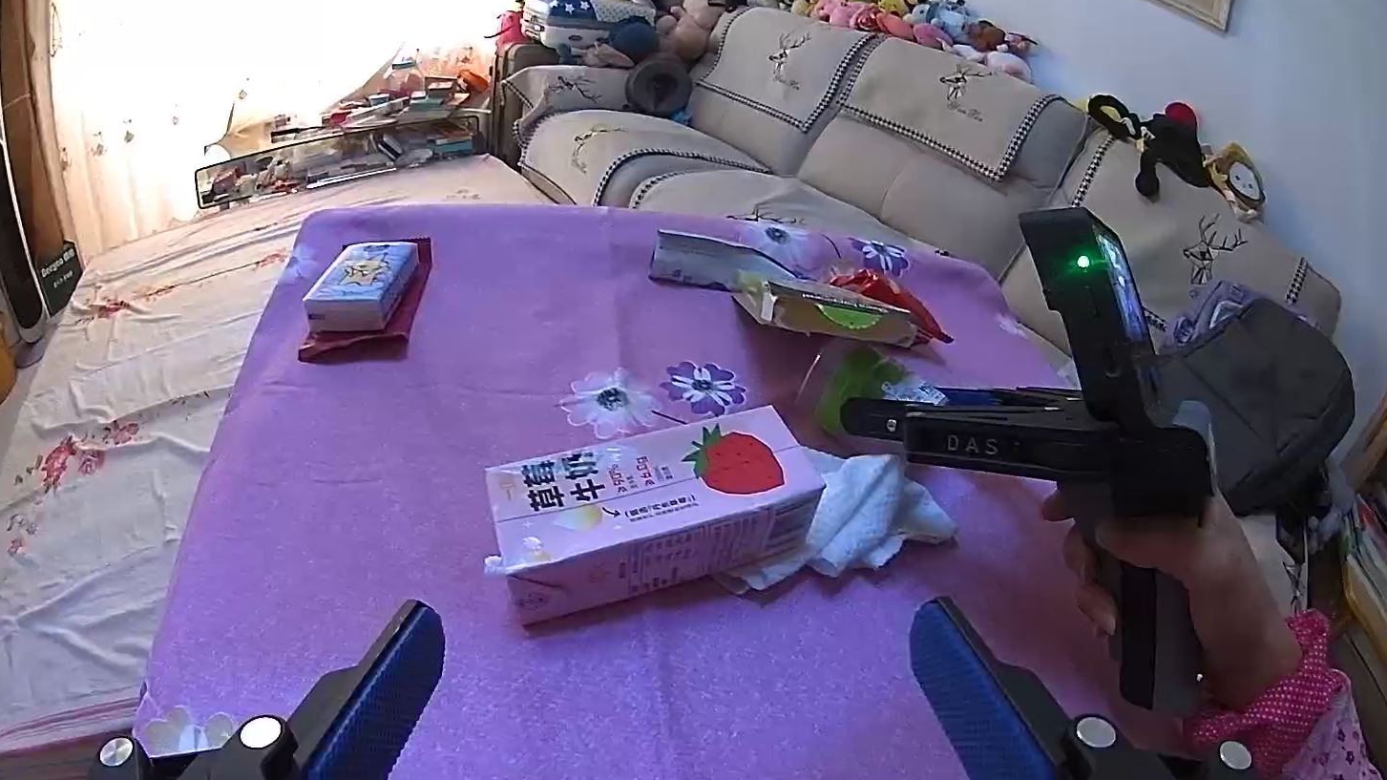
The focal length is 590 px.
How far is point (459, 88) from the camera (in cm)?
211.8
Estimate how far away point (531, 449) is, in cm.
27.4
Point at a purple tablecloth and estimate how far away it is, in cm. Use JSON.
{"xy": [675, 774], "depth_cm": 17.6}
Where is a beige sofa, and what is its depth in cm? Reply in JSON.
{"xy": [866, 144], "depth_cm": 144.5}
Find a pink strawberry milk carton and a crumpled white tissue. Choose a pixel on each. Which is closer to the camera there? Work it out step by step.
Pink strawberry milk carton: pixel (646, 507), depth ≈ 20.8 cm
Crumpled white tissue: pixel (866, 521), depth ≈ 24.5 cm
Comparison: 20.8 < 24.5
Answer: pink strawberry milk carton
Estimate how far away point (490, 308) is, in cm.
35.5
